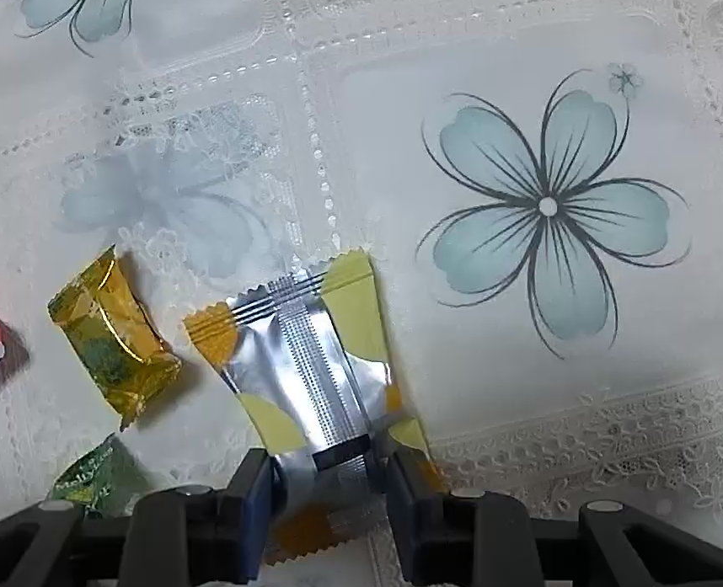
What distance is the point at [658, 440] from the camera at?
roughly 16.7 centimeters
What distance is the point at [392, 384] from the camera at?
roughly 16.0 centimeters
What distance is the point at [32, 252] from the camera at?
roughly 19.6 centimeters
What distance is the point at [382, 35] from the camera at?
roughly 18.7 centimeters
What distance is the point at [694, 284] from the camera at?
roughly 16.9 centimeters
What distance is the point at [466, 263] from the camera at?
roughly 17.8 centimeters
